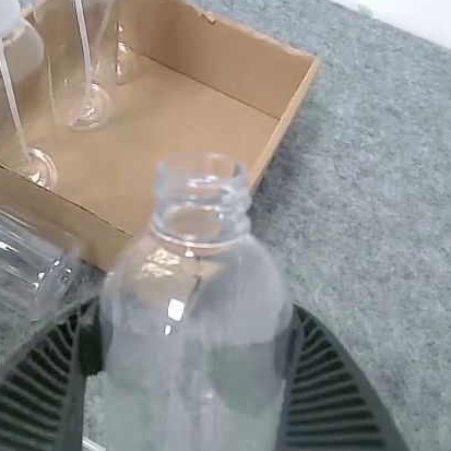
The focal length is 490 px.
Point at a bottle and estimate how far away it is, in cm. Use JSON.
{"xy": [196, 318], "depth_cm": 11.1}
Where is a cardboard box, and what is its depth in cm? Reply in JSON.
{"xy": [217, 87], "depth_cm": 33.4}
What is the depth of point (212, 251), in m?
0.115
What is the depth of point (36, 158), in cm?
28.4
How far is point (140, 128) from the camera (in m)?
0.308
